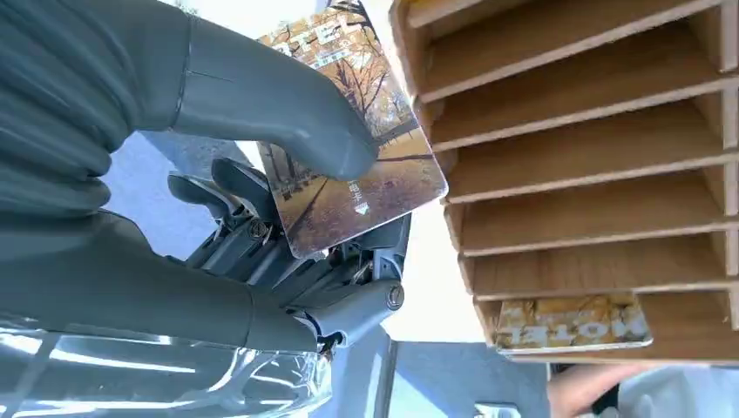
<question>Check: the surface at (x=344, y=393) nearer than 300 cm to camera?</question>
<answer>Yes</answer>
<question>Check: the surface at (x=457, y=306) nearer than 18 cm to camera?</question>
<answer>No</answer>
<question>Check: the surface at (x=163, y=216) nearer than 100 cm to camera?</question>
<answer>No</answer>
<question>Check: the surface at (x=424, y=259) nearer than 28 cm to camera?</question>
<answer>No</answer>
